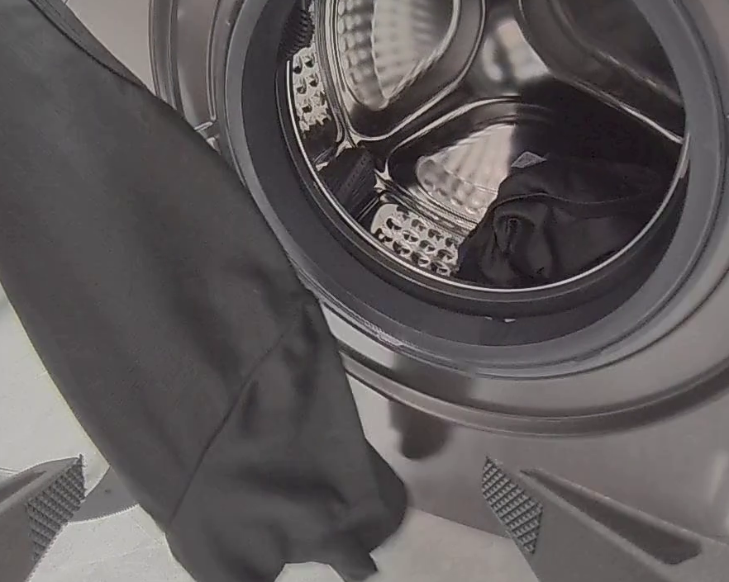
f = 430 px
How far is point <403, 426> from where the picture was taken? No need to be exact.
426 millimetres, roughly.
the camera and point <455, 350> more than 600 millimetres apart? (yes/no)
No.
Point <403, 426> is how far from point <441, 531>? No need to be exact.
195 millimetres
